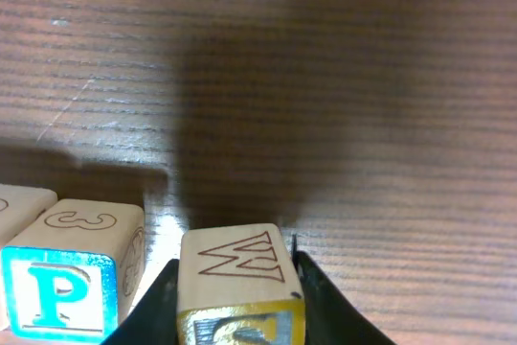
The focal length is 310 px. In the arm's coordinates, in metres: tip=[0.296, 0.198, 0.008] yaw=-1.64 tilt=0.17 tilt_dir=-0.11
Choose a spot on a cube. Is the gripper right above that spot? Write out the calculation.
Cube: at (74, 258)
Spot straight below the gripper: (230, 285)
Offset right in the picture ~ -0.041 m
Offset up in the picture ~ 0.016 m
Picture right, in the arm's axes = (cos(yaw), sin(yaw)) = (cos(-1.64), sin(-1.64)) = (-0.069, -0.998)
Picture up, in the arm's axes = (-sin(yaw), cos(yaw)) = (0.998, -0.069)
Move = offset right * picture right + offset up * picture up = -0.041 * (-0.069, -0.998) + 0.016 * (0.998, -0.069) = (0.019, 0.040) m
Goal = tip + move = (0.296, 0.198) + (0.019, 0.040) = (0.315, 0.238) m
Distance to move = sqrt(0.019**2 + 0.040**2) = 0.044 m
Lined up (within 0.02 m)? 0.044 >= 0.02, so no
